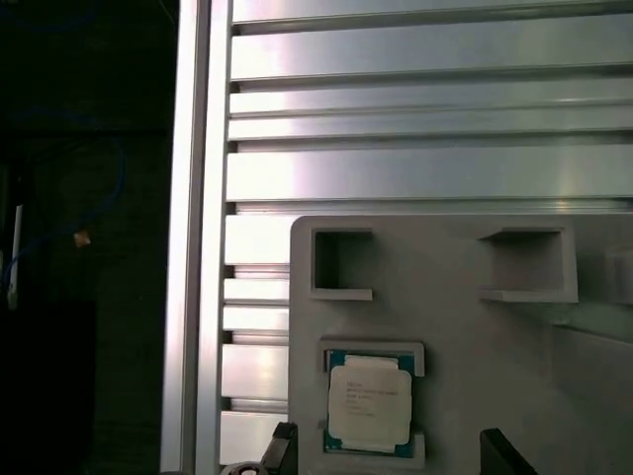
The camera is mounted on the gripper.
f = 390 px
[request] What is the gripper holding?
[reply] The gripper doesn't appear to be holding anything.
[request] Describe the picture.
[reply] A computer processor sits in a grey holder on a ridged silver metal surface, with black gripper fingers at the bottom edge and a dark area on the left.
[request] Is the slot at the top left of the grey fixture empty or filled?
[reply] It is empty.
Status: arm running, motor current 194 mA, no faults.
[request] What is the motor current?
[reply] The motor current is 194 mA.
[request] Does point (125, 73) lie farther from the camera than point (417, 96)? Reply YES or NO.
[reply] YES
